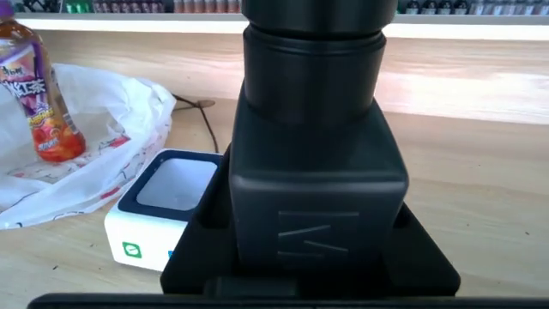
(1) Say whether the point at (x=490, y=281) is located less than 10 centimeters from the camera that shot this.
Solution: nope
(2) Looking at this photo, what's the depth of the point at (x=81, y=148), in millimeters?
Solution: 466 millimeters.
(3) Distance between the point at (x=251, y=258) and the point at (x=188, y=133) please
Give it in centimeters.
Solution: About 48.0 centimeters apart.
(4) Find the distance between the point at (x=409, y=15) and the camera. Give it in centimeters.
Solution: About 42.3 centimeters from the camera.
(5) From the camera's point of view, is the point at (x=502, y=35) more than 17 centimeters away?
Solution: yep
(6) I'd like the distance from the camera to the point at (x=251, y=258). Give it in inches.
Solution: Its depth is about 2.8 inches.
